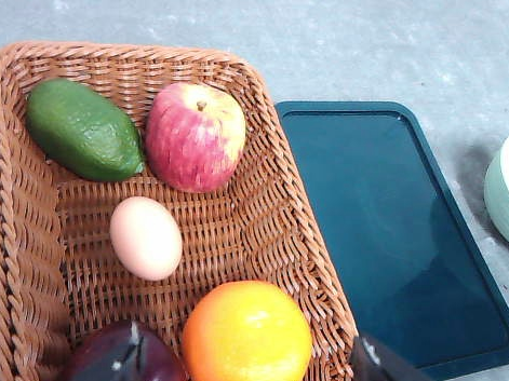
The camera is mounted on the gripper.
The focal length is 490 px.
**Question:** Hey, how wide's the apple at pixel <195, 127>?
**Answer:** 6.7 centimetres

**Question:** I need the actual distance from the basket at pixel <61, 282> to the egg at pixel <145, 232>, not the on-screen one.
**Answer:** 6.4 centimetres

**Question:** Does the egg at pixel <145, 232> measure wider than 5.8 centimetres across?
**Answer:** no

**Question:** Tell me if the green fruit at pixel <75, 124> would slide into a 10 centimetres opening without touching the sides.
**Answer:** yes

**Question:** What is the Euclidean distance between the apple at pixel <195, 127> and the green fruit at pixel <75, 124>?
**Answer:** 7.7 centimetres

